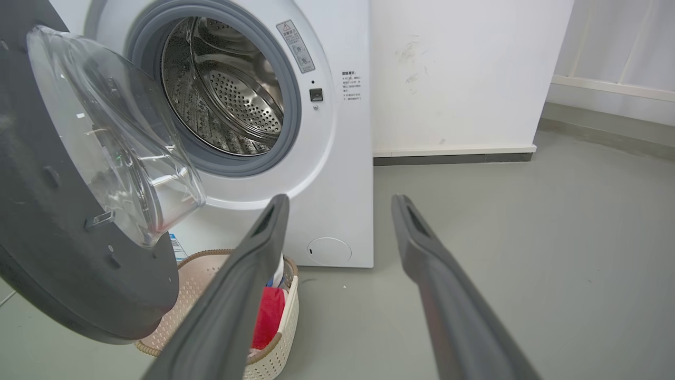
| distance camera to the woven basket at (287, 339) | 49.3cm |
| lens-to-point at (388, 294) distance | 65.5cm |
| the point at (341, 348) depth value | 56.1cm |
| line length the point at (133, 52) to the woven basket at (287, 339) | 60.4cm |
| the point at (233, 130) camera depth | 89.5cm |
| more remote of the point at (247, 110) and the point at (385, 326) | the point at (247, 110) |
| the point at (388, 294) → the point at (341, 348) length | 17.2cm |
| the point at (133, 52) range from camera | 46.4cm |
